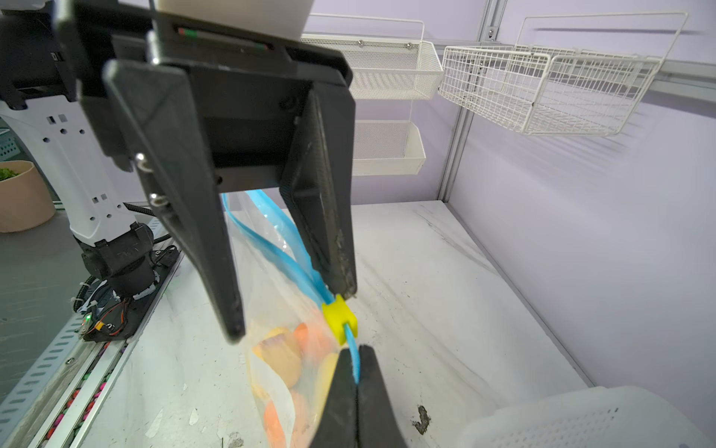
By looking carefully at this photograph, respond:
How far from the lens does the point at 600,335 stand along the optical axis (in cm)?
39.9

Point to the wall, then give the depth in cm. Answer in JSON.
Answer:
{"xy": [581, 232], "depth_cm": 42.3}

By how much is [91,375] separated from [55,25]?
0.51 meters

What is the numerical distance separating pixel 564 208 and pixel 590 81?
0.629ft

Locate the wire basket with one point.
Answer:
(542,89)

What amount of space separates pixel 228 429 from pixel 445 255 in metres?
0.51

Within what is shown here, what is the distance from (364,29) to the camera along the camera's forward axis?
56.5 cm

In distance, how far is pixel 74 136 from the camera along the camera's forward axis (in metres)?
0.31

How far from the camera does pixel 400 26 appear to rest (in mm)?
572

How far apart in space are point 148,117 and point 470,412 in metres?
0.46

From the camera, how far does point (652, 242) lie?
1.095 ft

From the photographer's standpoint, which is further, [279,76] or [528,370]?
[528,370]

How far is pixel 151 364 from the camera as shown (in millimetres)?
388

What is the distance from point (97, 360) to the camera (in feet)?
1.28

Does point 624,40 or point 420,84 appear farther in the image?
point 420,84

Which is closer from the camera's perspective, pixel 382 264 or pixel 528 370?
pixel 528 370

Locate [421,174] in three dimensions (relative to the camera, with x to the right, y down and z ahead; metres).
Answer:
(0.215, -0.124, 0.795)

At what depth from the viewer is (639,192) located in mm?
345

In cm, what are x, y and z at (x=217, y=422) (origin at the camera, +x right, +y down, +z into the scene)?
(-18.0, 25.7, 33.4)
